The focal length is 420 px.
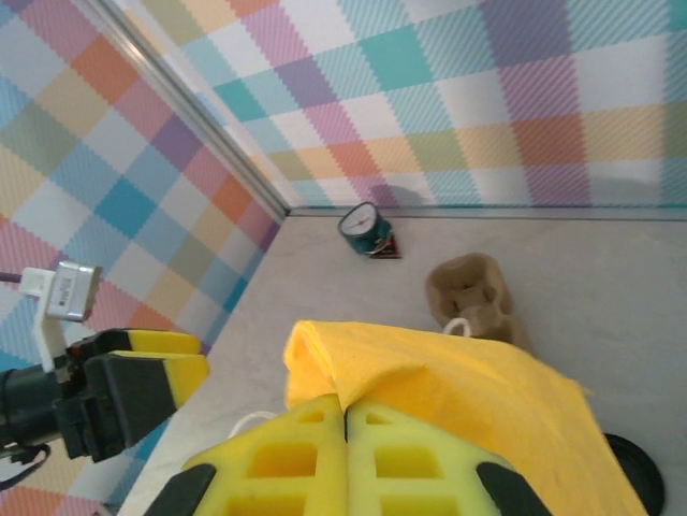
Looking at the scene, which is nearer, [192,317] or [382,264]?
[382,264]

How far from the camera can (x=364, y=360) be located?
102mm

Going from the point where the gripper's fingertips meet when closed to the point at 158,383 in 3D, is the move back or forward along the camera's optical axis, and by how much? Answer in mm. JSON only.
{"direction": "forward", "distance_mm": 182}

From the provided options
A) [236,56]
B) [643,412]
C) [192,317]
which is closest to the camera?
[643,412]

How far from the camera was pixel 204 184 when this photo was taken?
3.048 feet

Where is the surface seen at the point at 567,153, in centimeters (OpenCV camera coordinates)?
(33.0, -15.3, 60.4)

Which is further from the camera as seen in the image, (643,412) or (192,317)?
(192,317)

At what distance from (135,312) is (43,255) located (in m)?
0.19

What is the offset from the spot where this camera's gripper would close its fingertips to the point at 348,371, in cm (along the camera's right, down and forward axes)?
(0.1, -1.0, 0.2)

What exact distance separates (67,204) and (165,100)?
284 mm

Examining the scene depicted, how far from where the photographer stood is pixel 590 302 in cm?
56.6

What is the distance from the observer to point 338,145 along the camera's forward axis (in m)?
0.81

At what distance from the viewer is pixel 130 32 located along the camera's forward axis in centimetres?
76.2

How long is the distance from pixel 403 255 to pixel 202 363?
0.54m

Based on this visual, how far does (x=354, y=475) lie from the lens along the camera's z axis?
0.06 meters

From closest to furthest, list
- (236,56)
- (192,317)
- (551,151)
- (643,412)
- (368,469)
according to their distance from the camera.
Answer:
(368,469) → (643,412) → (551,151) → (236,56) → (192,317)

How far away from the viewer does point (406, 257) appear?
77.7 centimetres

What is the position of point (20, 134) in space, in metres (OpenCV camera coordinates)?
(-0.502, -0.197, 0.661)

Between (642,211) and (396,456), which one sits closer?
(396,456)

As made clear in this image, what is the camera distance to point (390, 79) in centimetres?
62.6

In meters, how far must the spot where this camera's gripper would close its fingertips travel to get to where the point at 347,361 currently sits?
0.01

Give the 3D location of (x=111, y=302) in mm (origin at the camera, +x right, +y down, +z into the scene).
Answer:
(-426, 81, 786)

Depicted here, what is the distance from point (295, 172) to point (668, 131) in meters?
0.66

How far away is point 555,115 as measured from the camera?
1.847 ft

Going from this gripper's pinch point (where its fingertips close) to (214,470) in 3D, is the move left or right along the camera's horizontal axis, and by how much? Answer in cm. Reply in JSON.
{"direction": "left", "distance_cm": 2.0}

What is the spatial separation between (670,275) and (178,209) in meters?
0.85

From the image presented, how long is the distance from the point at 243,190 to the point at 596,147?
730mm
